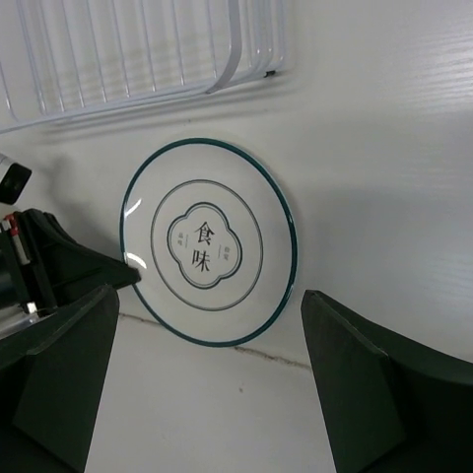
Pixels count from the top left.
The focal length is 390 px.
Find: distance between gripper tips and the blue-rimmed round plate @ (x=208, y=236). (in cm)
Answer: 19.7cm
